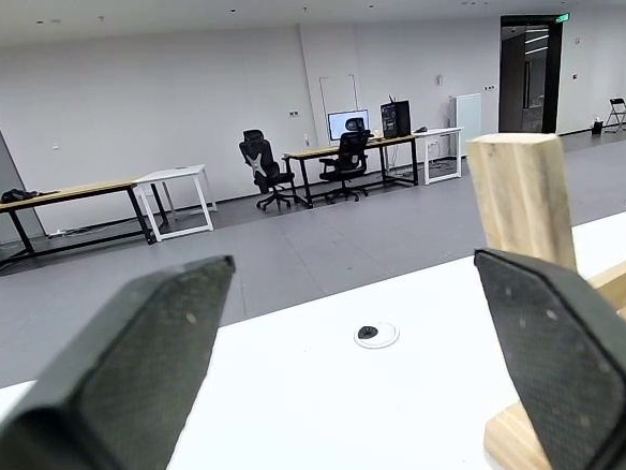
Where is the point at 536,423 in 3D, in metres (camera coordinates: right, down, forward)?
(0.048, 0.041, 0.065)

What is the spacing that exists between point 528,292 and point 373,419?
279 mm

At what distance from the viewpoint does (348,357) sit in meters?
0.379

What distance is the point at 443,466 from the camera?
243 mm

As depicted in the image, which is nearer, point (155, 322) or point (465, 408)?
point (155, 322)

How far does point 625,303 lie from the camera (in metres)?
0.196

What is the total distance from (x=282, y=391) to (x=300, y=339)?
0.284 ft

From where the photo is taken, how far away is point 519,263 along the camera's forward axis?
0.071 m

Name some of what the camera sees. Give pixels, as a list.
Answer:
- walls (138, 92)
- dark doorway (528, 71)

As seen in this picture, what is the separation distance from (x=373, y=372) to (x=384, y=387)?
2.5 cm

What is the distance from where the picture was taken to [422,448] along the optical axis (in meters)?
0.260

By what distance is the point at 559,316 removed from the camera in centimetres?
5.8

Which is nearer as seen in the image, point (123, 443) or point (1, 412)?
point (123, 443)

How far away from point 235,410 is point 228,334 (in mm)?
140

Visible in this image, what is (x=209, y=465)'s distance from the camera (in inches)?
11.03

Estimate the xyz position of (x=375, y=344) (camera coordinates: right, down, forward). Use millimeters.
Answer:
(78, 137, 393)

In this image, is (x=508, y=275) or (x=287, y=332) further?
(x=287, y=332)

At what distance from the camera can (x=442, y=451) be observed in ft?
0.836
